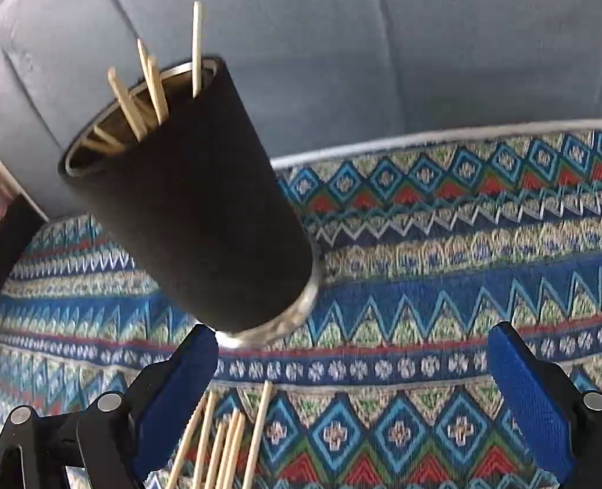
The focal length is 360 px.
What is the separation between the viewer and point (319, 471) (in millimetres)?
177

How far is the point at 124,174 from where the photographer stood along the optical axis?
0.460 feet

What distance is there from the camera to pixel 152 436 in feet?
0.231

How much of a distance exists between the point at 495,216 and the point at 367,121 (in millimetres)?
144

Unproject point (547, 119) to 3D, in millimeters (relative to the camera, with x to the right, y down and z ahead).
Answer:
(231, -119, 267)

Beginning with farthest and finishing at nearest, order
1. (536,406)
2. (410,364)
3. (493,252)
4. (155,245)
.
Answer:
(493,252) → (410,364) → (155,245) → (536,406)

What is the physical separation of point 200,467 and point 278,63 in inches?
12.14

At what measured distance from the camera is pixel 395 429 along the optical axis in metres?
0.180

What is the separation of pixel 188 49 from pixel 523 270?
1.043 ft

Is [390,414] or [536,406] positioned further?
[390,414]

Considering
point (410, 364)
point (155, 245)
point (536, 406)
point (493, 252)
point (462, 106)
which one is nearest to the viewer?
point (536, 406)

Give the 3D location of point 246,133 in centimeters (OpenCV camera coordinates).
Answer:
(-2.9, -5.7, 18.0)

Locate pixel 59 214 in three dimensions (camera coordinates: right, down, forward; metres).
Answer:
(-0.406, -0.045, 0.496)

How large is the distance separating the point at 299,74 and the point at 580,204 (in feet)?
0.846

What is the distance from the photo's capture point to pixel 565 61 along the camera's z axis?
0.707 ft

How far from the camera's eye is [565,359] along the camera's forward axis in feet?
0.535

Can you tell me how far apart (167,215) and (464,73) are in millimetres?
253

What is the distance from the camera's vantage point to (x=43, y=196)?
18.44 inches

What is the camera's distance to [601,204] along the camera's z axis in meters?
0.211

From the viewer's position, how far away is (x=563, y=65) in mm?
219

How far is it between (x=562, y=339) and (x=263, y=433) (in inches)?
7.67

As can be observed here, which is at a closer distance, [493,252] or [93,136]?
[93,136]

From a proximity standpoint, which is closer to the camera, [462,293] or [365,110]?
[462,293]
